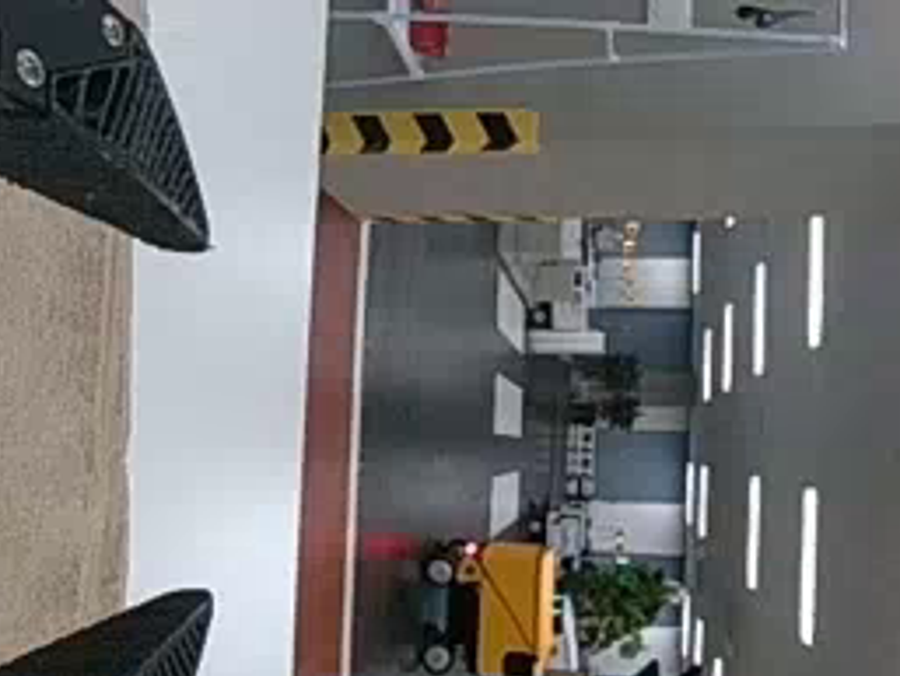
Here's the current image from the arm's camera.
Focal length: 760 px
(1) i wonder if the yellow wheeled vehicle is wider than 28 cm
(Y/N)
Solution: Y
